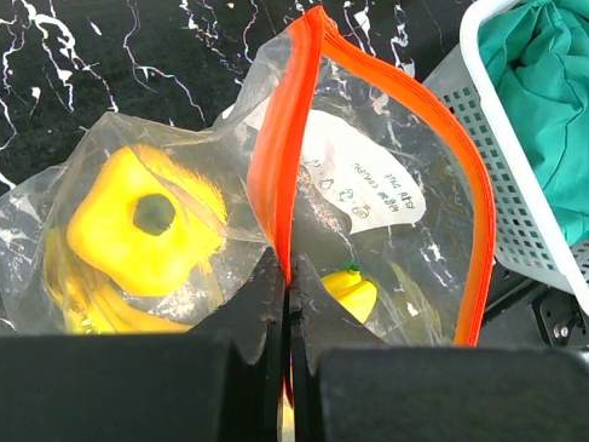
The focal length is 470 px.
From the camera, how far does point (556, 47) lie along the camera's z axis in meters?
0.310

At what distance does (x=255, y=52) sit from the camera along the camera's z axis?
35.9 centimetres

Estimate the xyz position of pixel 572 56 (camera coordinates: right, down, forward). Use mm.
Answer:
(187, -110, 308)

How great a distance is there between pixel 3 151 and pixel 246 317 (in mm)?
260

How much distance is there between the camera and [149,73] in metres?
0.324

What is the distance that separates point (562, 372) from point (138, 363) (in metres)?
0.031

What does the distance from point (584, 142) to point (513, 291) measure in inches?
6.77

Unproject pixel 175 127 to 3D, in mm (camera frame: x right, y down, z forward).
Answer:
(-83, -65, 328)

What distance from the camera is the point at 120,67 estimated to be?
31.5 cm

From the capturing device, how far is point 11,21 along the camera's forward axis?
28.9cm

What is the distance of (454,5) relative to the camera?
45.5cm

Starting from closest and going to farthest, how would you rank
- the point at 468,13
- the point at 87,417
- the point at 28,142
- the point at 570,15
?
the point at 87,417
the point at 28,142
the point at 468,13
the point at 570,15

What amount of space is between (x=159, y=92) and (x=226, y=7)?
88 mm

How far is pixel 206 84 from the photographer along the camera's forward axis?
34.1 centimetres

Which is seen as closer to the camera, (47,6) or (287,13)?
(47,6)

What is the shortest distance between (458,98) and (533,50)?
61mm

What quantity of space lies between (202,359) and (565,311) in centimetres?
52.7

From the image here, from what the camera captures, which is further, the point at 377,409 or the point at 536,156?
the point at 536,156

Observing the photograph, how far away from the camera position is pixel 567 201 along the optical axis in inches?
14.13

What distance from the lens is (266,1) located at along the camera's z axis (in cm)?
36.6

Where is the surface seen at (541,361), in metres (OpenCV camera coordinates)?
(0.018, 0.010, 0.035)

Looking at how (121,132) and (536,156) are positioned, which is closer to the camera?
(121,132)

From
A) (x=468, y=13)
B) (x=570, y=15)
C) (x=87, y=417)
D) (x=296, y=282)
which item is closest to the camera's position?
(x=87, y=417)
